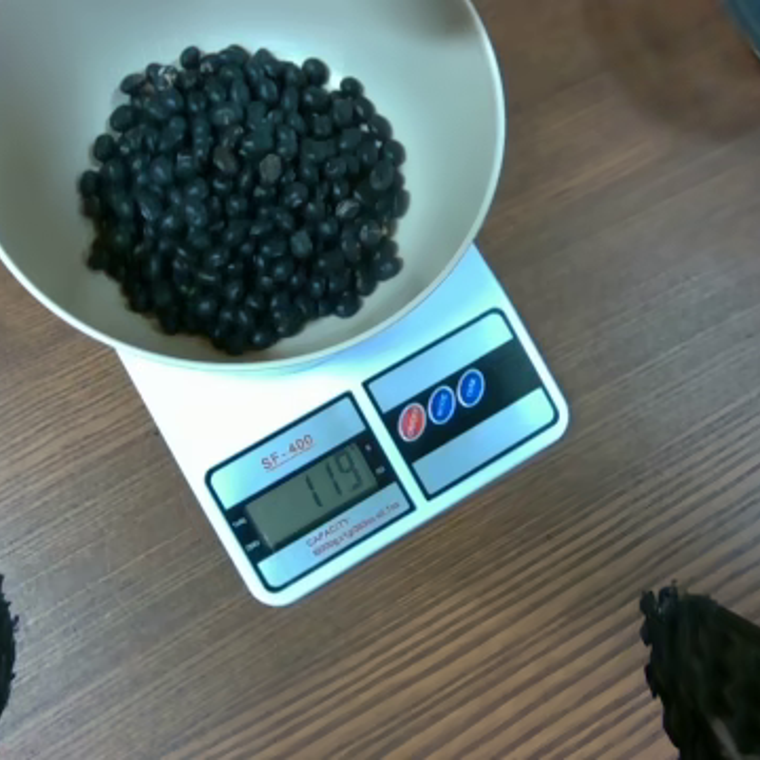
1. In the wrist camera image, what side-to-side and up-down translation aligns the tool tip with the bean-filled bowl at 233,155 (cm)? Use a full sentence.
The in-plane displacement between the gripper axis and the bean-filled bowl amounts to 4.2 centimeters left and 3.6 centimeters up.
2. Give the horizontal offset in the image from the fingertips to the display at 336,478. Give it in cm. Use a full sentence.
Laterally, the display at 336,478 lies away from the gripper tips by 0.4 centimeters left.
3. What is the remaining forward travel for the fingers to reach the bean-filled bowl (cm)? Use a full sentence.
The along-axis distance from the fingertips to the bean-filled bowl works out to 19.6 centimeters.
4. How far to go forward till I'm level with the display at 336,478 (cm)? Use a full sentence.
Along the tool axis, the display at 336,478 sits beyond the tool tip by 16.2 centimeters.
